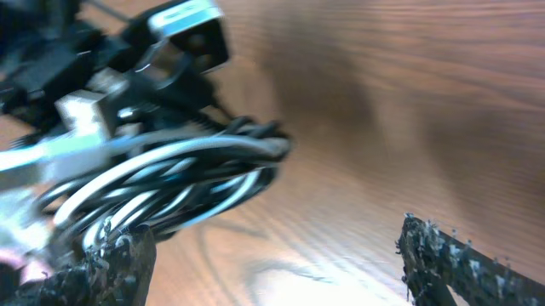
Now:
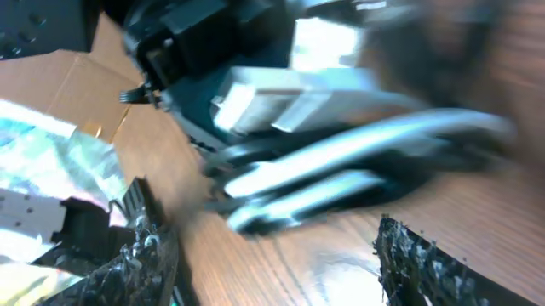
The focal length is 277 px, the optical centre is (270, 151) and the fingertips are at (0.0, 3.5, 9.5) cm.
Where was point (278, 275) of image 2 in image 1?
[214, 295]
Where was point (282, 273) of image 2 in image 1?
[217, 291]
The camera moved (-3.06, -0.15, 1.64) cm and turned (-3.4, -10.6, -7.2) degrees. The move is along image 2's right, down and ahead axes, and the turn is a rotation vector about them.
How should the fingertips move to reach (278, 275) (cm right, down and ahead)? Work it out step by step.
Same point in image 1: (214, 295)
Lens distortion: small
Without the rotation = (214, 295) rotated by (3.4, 10.6, 7.2) degrees = (251, 267)
Parallax in x = 251 - 278 = -27 px
Pixels from centre = 251 - 270 = -19 px
Depth = (focal length * move right - pixels from centre * move ahead) / parallax = (277 * (-3.06) - (-19) * 1.64) / (-27) = (-847.62 - (-31.16)) / (-27) = -816.46 / (-27) = 30.2 cm
Right of the camera ≈ 1.0 cm
Down from the camera ≈ 13.7 cm
Offset = (right, down, depth) - fingertips = (1.0, 13.7, 30.2) - (0.0, 3.5, 9.5) = (1.0, 10.2, 20.7) cm
Is that point where the fingertips would close? no
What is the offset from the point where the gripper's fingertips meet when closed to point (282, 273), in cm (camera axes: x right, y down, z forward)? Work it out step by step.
Same point in image 1: (217, 291)
Lens distortion: small
Without the rotation = (217, 291) rotated by (3.4, 10.6, 7.2) degrees = (254, 264)
Parallax in x = 254 - 282 = -28 px
Pixels from centre = 254 - 270 = -16 px
Depth = (focal length * move right - pixels from centre * move ahead) / parallax = (277 * (-3.06) - (-16) * 1.64) / (-28) = (-847.62 - (-26.24)) / (-28) = -821.38 / (-28) = 29.3 cm
Right of the camera = (x - centre x) * depth / focal length = (282 - 270) * 29.3 / 277 = 1.3 cm
Down from the camera = (y - centre y) * depth / focal length = (273 - 151) * 29.3 / 277 = 12.9 cm
Offset = (right, down, depth) - fingertips = (1.3, 12.9, 29.3) - (0.0, 3.5, 9.5) = (1.3, 9.4, 19.8) cm
Is that point where the fingertips would close? no
